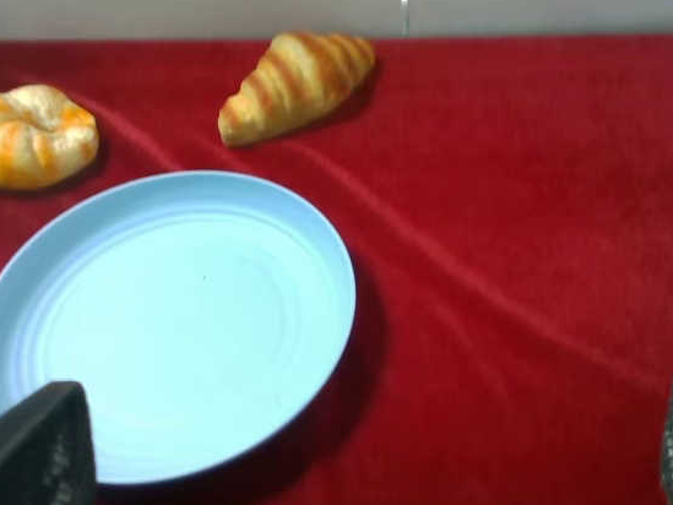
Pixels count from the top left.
Find the distance between the spot at (573,180) and the camera. Use a full sentence.
Along the camera's viewing axis, the spot at (573,180) is 532 millimetres out.
Is the plate near (167,324) or is the croissant near (298,86) the farther one from the camera? Use a full sentence.
Of the plate near (167,324) and the croissant near (298,86), the one farther from the camera is the croissant.
Tell me the distance from the viewpoint to the spot at (604,212). Use a full sentence.
Relative to the camera, the spot at (604,212) sits at a depth of 511 millimetres.
How far off is the plate near (167,324) from the croissant near (298,86)? Use a full sentence.
The croissant near (298,86) and the plate near (167,324) sit about 215 millimetres from each other.
Which one is less deep in the scene, the spot at (569,250) or the spot at (223,41)? Use a full sentence.
Of the spot at (569,250) and the spot at (223,41), nearest the camera position is the spot at (569,250).
Checking: how far is the spot at (123,330) from my camera right now? Tell me briefly.
The spot at (123,330) is at a depth of 471 millimetres.
Can you tell how far the spot at (242,69) is from the camera? Use a full sentence.
The picture puts the spot at (242,69) at a depth of 646 millimetres.
Let me know whether the spot at (509,384) is farther from the camera than 700 millimetres. (Y/N)
N
